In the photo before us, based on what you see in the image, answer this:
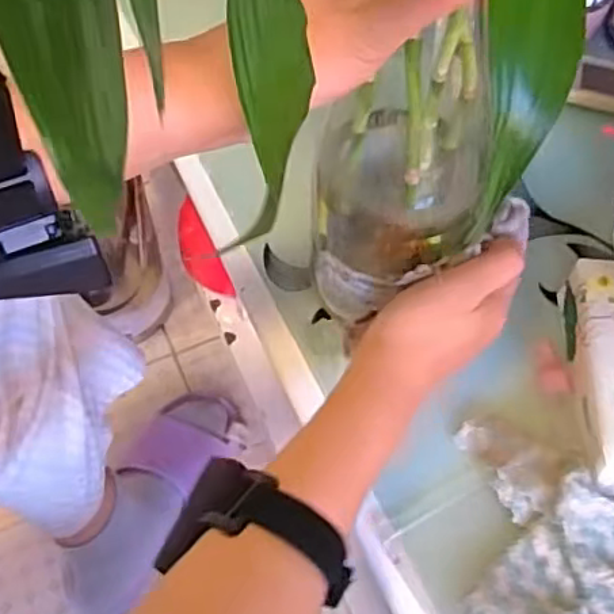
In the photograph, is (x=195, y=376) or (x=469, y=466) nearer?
(x=469, y=466)

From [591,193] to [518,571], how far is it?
1.142 feet

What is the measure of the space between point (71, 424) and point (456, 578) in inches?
12.36

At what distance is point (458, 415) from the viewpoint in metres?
0.48

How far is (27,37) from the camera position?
198 mm

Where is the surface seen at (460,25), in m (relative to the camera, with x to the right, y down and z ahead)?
(0.071, -0.131, 0.348)

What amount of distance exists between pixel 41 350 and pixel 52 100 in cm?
32.0

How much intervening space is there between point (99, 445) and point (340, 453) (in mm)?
335

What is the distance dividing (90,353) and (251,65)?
43.3cm

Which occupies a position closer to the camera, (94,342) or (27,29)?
(27,29)

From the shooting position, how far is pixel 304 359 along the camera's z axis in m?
0.53

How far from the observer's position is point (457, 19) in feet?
1.13

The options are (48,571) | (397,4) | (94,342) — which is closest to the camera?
(397,4)

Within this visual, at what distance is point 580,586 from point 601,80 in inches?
16.54

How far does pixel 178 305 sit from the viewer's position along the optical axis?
3.285 feet

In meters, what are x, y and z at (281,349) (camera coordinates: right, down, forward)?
(-0.018, 0.029, 0.530)

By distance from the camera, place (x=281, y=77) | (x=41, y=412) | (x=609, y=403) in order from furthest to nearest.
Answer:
(x=41, y=412) > (x=609, y=403) > (x=281, y=77)

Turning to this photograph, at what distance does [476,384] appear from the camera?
495 mm

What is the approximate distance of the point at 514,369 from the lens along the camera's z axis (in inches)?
19.46

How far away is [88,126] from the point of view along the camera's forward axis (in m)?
0.22

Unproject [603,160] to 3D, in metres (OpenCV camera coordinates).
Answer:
(0.249, -0.123, 0.634)

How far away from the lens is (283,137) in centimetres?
27.0

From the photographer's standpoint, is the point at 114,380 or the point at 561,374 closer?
the point at 561,374
